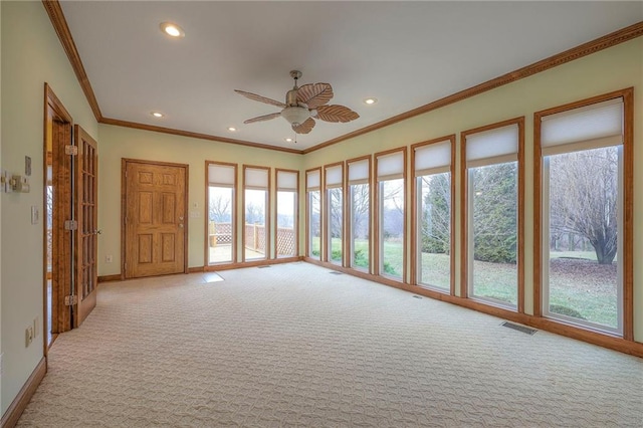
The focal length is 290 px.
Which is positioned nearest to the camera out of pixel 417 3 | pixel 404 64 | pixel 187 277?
pixel 417 3

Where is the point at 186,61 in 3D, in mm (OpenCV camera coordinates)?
(-1400, -1577, 3014)

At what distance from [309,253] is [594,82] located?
5.51 m

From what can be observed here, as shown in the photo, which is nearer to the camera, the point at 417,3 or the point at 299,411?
the point at 299,411

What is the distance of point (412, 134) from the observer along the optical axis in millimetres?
4480

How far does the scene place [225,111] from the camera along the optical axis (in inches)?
174

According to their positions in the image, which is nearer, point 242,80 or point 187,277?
point 242,80

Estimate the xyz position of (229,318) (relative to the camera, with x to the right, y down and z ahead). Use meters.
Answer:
(-1.03, 1.18, 3.27)

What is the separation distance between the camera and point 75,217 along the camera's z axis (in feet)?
10.00

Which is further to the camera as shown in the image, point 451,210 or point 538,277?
point 451,210

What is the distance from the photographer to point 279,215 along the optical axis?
688 centimetres

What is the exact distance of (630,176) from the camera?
2521mm

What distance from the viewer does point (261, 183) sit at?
6.54m

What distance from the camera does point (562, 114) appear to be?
2.94 meters

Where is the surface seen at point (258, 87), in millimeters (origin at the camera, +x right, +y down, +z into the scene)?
(-779, -1563, 3605)

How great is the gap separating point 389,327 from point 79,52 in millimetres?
4159

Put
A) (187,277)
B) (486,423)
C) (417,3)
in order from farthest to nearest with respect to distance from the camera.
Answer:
1. (187,277)
2. (417,3)
3. (486,423)

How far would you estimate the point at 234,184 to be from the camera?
6.18 meters

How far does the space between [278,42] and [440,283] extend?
11.9ft

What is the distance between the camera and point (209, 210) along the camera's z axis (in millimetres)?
5902

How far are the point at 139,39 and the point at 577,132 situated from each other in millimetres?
4239

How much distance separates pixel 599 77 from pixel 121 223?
261 inches

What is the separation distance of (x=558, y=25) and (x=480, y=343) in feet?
9.31
